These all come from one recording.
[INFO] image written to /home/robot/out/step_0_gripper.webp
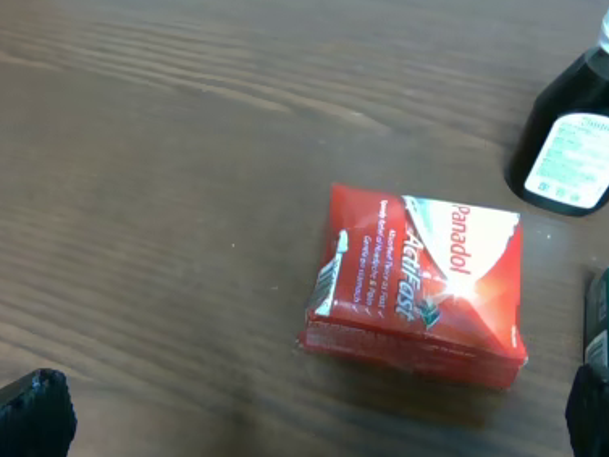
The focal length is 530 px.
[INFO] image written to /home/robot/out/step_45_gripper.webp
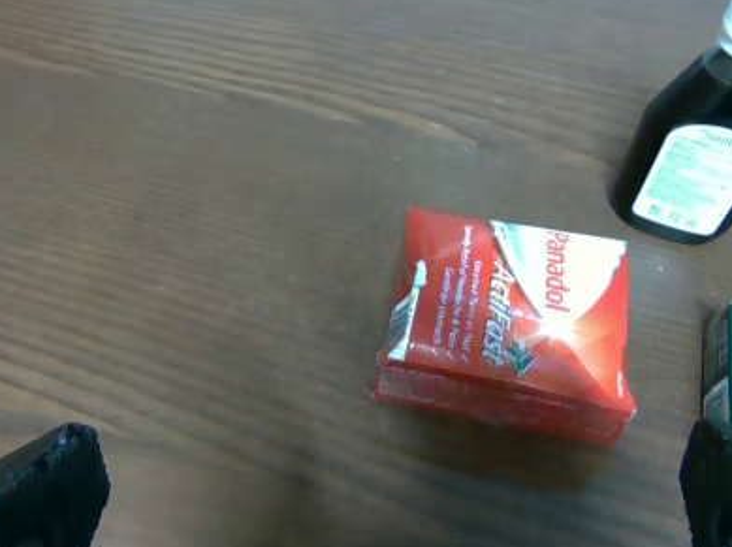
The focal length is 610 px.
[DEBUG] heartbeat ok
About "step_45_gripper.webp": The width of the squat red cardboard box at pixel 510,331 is 0.080 metres.
